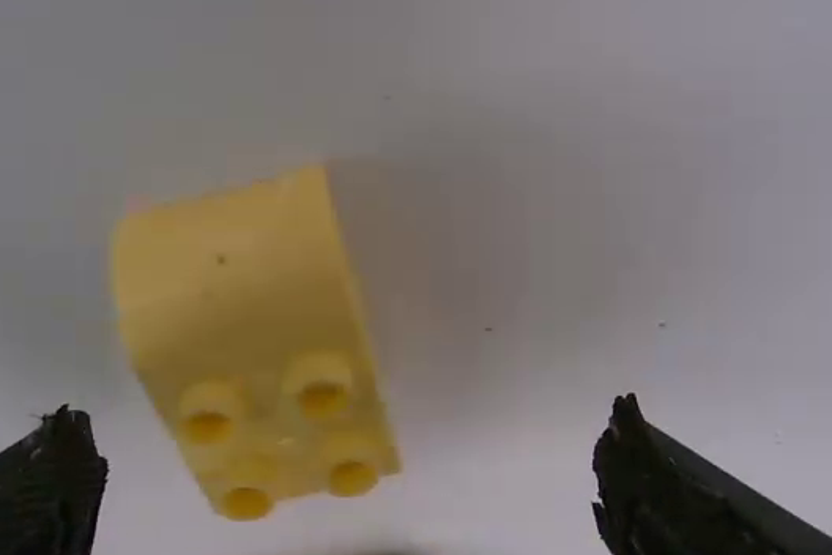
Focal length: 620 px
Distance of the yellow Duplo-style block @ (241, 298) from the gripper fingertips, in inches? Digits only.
1.2
